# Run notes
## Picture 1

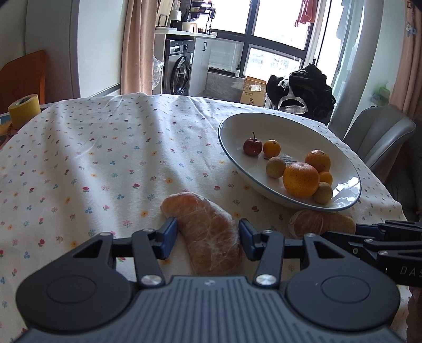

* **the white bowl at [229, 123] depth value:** 26 cm.
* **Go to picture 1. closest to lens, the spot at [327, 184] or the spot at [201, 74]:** The spot at [327, 184].
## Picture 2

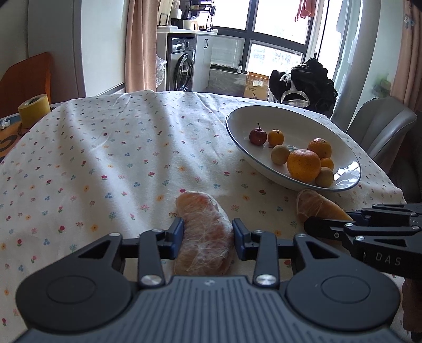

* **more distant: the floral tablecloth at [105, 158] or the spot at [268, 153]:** The spot at [268, 153].
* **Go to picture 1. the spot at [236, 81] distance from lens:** 250 cm.
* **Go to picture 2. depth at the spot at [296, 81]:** 101 cm.
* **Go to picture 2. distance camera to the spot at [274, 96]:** 111 cm.
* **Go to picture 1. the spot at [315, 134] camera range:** 30 cm.
